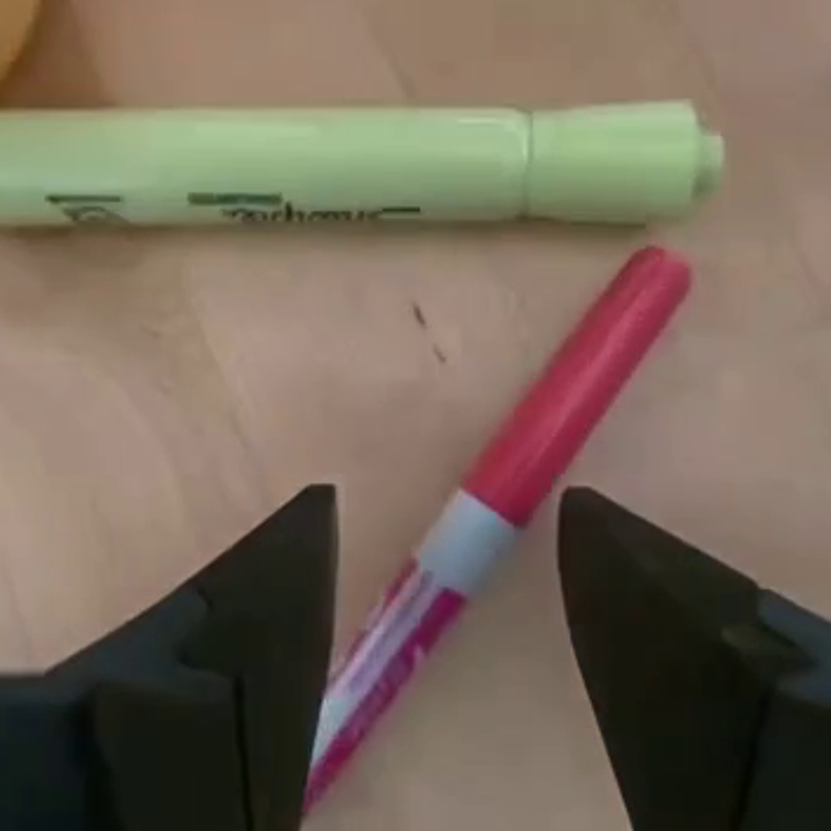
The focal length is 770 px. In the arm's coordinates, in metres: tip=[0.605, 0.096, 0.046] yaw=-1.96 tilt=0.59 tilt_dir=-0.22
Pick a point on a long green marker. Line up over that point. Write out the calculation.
Long green marker: at (599, 163)
Where the gripper would land: (456, 540)
Offset right in the image: about 0.022 m
Offset up in the image: about 0.053 m
Image right, in the arm's axes = (cos(yaw), sin(yaw)) = (cos(-1.96), sin(-1.96)) = (-0.379, -0.925)
Image up, in the arm's axes = (-sin(yaw), cos(yaw)) = (0.925, -0.379)
Move = offset right * image right + offset up * image up = 0.022 * (-0.379, -0.925) + 0.053 * (0.925, -0.379) = (0.041, -0.040) m
Target = tip + move = (0.605, 0.096) + (0.041, -0.040) = (0.646, 0.056) m
Distance to move = sqrt(0.041^2 + (-0.040)^2) = 0.057 m
Lined up before moving (within 0.02 m)? 0.057 >= 0.02, so no
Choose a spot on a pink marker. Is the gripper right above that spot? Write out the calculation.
Pink marker: at (536, 444)
Where the gripper would land: (456, 540)
Offset right in the image: about 0.013 m
Offset up in the image: about 0.014 m
Image right, in the arm's axes = (cos(yaw), sin(yaw)) = (cos(-1.96), sin(-1.96)) = (-0.379, -0.925)
Image up, in the arm's axes = (-sin(yaw), cos(yaw)) = (0.925, -0.379)
Move = offset right * image right + offset up * image up = 0.013 * (-0.379, -0.925) + 0.014 * (0.925, -0.379) = (0.008, -0.017) m
Target = tip + move = (0.605, 0.096) + (0.008, -0.017) = (0.613, 0.079) m
Distance to move = sqrt(0.008^2 + (-0.017)^2) = 0.019 m
Lined up (within 0.02 m)? 0.019 < 0.02, so yes
